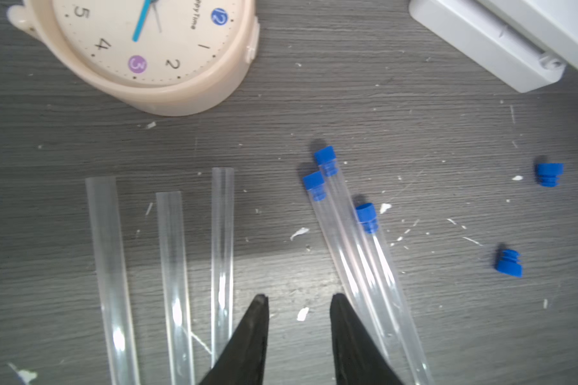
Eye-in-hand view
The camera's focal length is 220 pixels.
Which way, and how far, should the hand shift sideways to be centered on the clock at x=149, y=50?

0.087 m to the left, roughly.

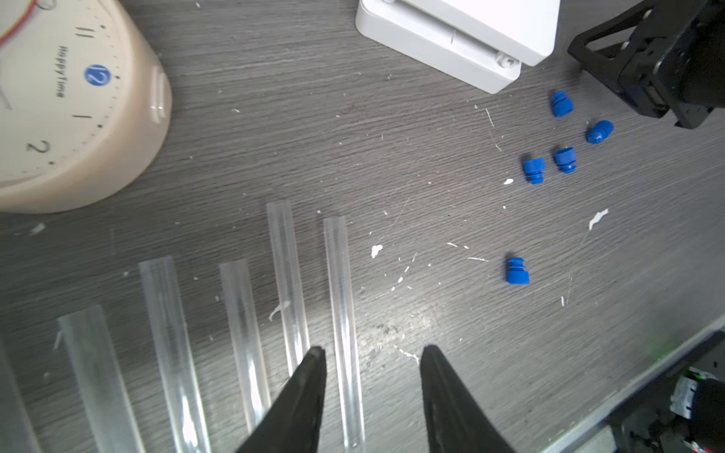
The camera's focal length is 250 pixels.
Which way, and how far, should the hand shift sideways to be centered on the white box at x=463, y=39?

0.075 m to the right, roughly.

